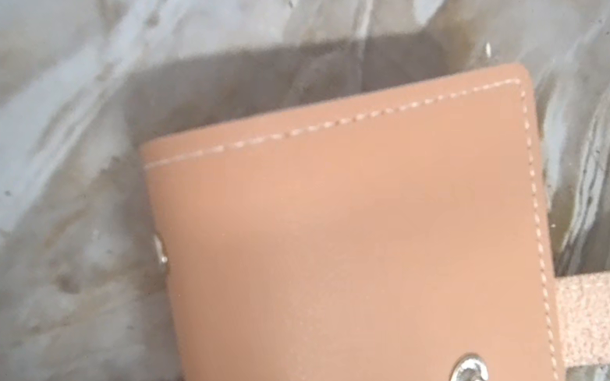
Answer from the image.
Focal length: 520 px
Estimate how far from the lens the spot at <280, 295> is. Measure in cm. About 8.0 cm from the camera.
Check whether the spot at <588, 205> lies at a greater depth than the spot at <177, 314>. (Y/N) Y
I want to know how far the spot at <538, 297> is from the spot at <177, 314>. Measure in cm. It's about 7.1 cm.
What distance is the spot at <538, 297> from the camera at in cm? It's about 10.4 cm away.
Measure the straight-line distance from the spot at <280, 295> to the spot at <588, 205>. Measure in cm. They're about 9.6 cm apart.
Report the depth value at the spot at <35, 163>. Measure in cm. It's 8.1 cm away.
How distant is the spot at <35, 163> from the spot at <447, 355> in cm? Close to 7.6 cm.
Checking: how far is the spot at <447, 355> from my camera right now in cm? Maybe 9.4 cm.
